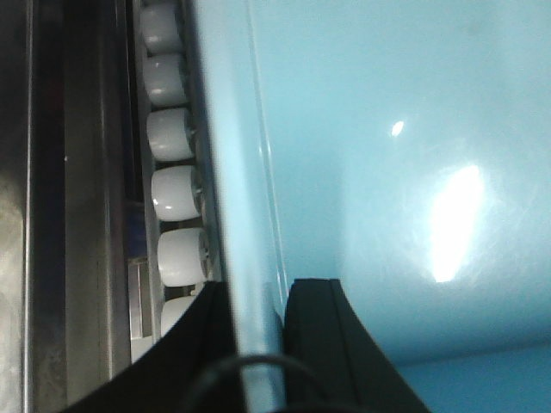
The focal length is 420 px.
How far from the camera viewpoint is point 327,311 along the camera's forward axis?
0.306 feet

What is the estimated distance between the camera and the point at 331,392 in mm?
70

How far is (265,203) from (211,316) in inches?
3.88

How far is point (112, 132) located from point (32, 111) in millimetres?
47

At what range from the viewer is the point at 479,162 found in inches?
7.36

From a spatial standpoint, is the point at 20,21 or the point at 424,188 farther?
the point at 20,21

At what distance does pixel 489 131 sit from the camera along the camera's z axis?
7.37 inches

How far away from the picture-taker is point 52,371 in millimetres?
223

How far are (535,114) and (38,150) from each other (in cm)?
25.6

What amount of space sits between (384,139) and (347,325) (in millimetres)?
118

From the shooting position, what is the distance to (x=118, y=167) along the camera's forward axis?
0.255m

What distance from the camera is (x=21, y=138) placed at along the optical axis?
0.810 feet

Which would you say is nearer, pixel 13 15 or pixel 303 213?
pixel 303 213

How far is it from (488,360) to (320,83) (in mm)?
143

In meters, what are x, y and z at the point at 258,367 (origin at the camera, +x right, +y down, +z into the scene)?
(-0.001, 0.033, 0.079)

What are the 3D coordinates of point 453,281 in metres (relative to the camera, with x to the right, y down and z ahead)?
(0.082, 0.041, 0.187)

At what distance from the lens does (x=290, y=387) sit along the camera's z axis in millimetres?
76

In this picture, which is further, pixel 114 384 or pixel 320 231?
pixel 320 231

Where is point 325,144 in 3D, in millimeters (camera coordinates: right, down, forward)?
(27, -19, 192)

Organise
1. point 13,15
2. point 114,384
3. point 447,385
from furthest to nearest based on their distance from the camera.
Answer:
point 13,15 → point 447,385 → point 114,384

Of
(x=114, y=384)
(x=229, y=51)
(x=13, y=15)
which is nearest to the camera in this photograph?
(x=114, y=384)

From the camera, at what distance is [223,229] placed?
0.095 m
